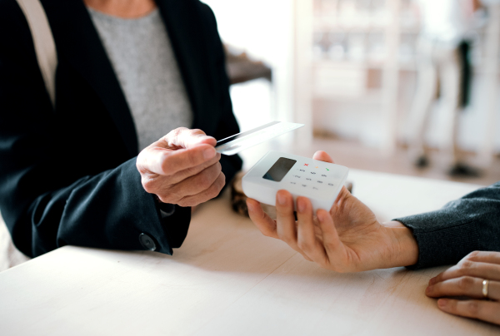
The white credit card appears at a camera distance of 18 inches.
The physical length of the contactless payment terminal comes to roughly 3 inches.
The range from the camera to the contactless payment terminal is 18 inches.
